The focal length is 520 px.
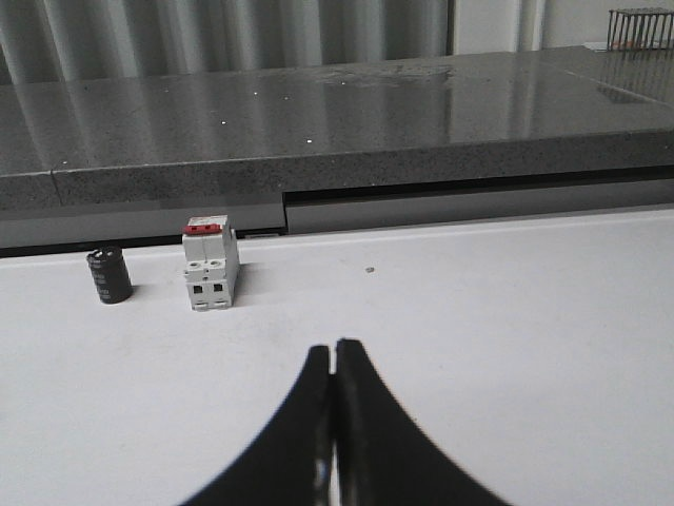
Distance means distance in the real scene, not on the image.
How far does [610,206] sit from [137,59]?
33.86 inches

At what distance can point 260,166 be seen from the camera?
0.539 m

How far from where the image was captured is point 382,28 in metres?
1.015

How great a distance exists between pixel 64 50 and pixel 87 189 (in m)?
0.603

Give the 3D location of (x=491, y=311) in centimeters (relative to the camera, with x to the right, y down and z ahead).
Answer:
(13.3, 6.0, 43.9)

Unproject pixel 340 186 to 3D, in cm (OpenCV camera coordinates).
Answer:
(0.8, -5.8, 55.2)

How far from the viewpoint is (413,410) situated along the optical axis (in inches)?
13.65

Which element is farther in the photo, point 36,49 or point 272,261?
point 36,49

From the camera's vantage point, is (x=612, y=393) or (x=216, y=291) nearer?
(x=612, y=393)

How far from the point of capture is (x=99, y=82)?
3.277 ft

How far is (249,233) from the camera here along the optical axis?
59.8 cm

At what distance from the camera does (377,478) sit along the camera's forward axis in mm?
67

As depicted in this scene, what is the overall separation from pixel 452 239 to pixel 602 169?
20.1 cm

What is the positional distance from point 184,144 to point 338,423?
54.5cm

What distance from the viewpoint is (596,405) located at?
34.0 cm

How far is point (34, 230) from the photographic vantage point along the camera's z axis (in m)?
0.581

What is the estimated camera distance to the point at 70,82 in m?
1.017

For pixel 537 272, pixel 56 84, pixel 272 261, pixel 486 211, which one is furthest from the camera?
pixel 56 84

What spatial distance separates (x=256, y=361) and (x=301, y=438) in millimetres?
337

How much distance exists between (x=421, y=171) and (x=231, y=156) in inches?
7.93

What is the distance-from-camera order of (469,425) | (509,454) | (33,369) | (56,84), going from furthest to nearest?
(56,84) > (33,369) > (469,425) > (509,454)

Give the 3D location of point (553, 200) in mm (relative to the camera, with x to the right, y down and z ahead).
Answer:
(251, -46, 595)
